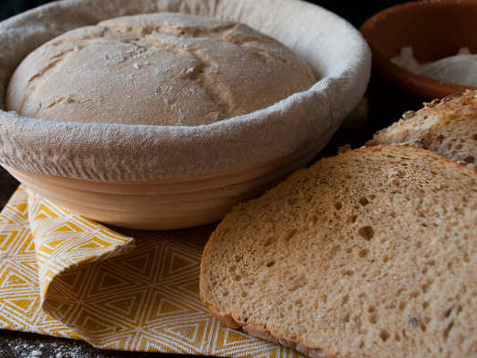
What depth would a depth sensor at the camera report for the geometric print cloth? Roughly is fine.
37cm

What depth would a depth sensor at the camera report for the spot at pixel (418, 249)? Roughly is fine.
32cm

What depth would a depth sensor at the camera report for the loaf of bread at (157, 73)? Roughly is fine.
37cm

What depth would a depth sensor at the camera report for the spot at pixel (255, 286)? Roughly is fine.
34cm

What depth would a depth sensor at the camera report for the spot at pixel (429, 205)? Roughly is fine.
32cm

What depth would a depth sensor at the camera report for the spot at pixel (314, 275)? Roughly is fine.
33cm

Determine the distance from the loaf of bread at (157, 73) to the geometric print cloth at (94, 285). Roughly is fine.
12cm

